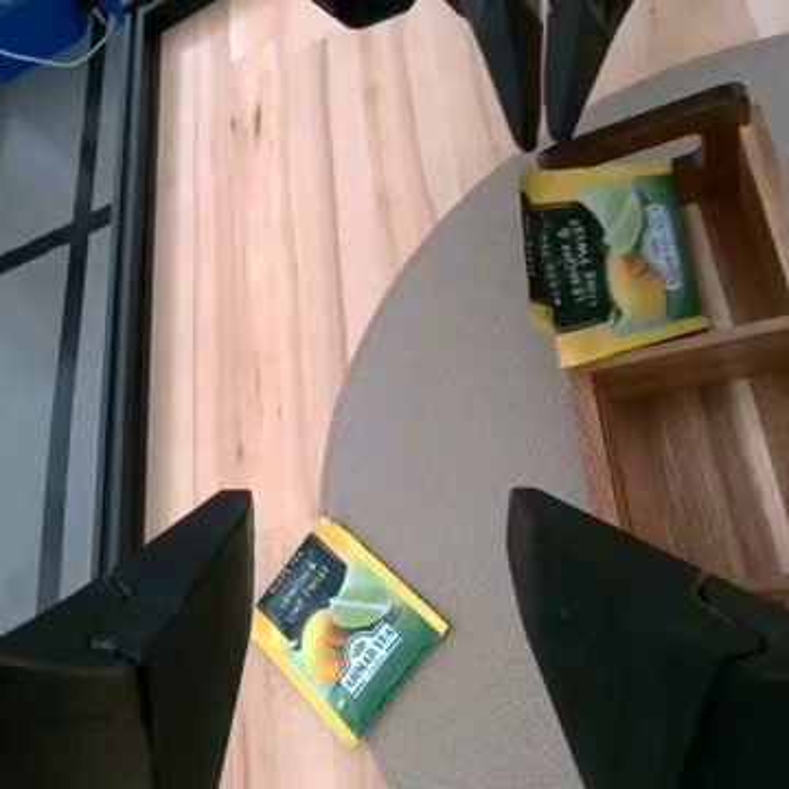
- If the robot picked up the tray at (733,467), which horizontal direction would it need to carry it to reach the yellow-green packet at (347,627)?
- Left.
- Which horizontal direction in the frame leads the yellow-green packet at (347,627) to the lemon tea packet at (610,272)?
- Right.
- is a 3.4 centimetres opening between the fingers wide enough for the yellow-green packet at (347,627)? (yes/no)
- No.
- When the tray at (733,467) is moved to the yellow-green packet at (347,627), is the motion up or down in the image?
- Down.
